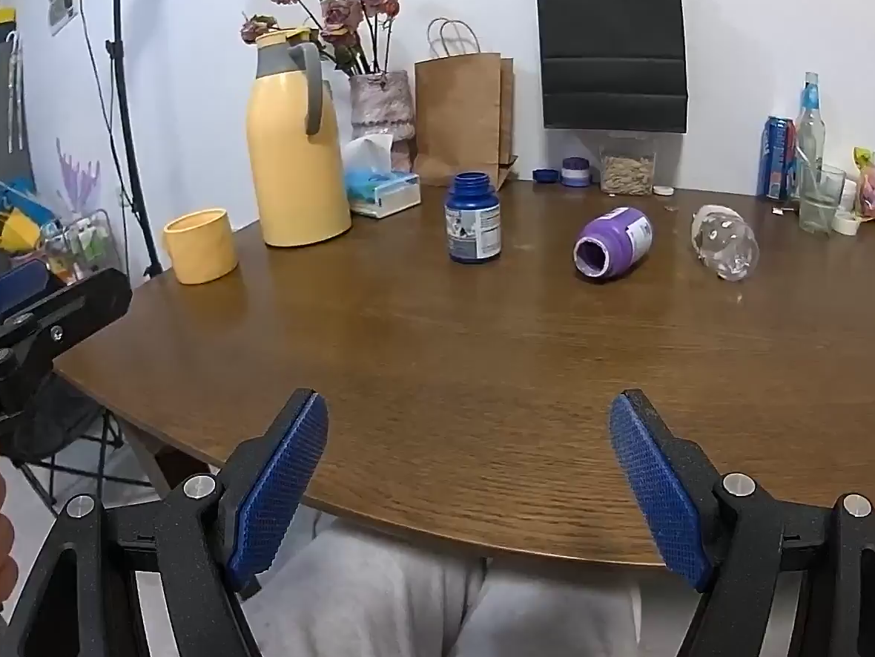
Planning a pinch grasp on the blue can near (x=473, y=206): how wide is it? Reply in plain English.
It measures about 6.1 centimetres.
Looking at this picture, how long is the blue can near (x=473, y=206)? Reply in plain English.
It's 10.3 centimetres long.
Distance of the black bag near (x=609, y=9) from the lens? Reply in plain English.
I'd estimate 64.0 centimetres.
